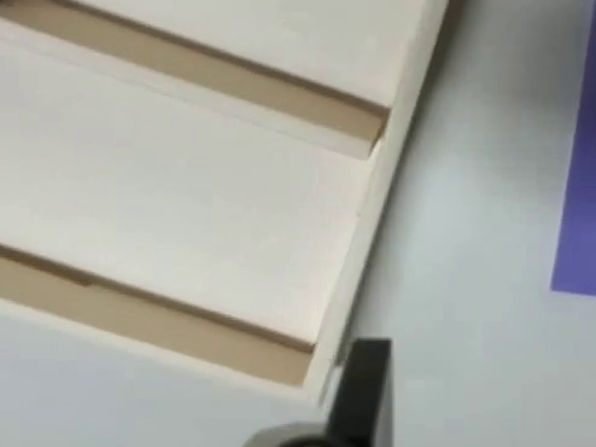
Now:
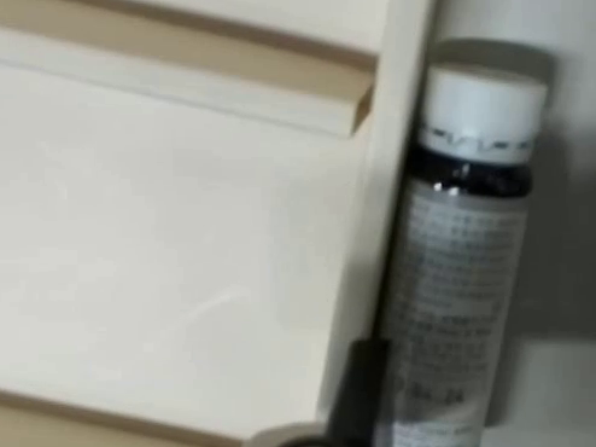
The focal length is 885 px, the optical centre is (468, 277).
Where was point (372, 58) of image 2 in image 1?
[386, 110]
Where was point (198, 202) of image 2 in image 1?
[269, 180]
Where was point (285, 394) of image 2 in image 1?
[309, 303]
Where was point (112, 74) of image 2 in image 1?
[237, 109]
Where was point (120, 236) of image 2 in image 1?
[218, 196]
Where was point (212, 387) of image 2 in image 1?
[264, 294]
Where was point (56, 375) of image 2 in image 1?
[166, 277]
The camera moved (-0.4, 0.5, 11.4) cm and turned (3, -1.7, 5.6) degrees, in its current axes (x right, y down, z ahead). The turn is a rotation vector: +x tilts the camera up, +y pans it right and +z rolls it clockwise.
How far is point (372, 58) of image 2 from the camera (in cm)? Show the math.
Match in image 1: (386, 110)
Lens distortion: small
Without the rotation = (386, 110) rotated by (-3, 1.7, -5.6) degrees = (399, 165)
Disparity in y = 165 - 58 = 107 px
Pixels from centre = 165 - 277 = -112 px
Depth = (focal length * move down - pixels from centre * move ahead) / disparity = (885 * 0.5 - (-112) * 11.4) / 107 = (442.5 - (-1276.8)) / 107 = 1719.3 / 107 = 16.1 cm
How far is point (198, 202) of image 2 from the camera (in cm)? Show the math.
Match in image 1: (269, 180)
Lens distortion: small
Without the rotation = (269, 180) rotated by (-3, 1.7, -5.6) degrees = (291, 245)
Disparity in x = 291 - 198 = 93 px
Pixels from centre = 291 - 468 = -177 px
Depth = (focal length * move right - pixels from centre * move ahead) / disparity = (885 * (-0.4) - (-177) * 11.4) / 93 = (-354 - (-2017.8)) / 93 = 1663.8 / 93 = 17.9 cm
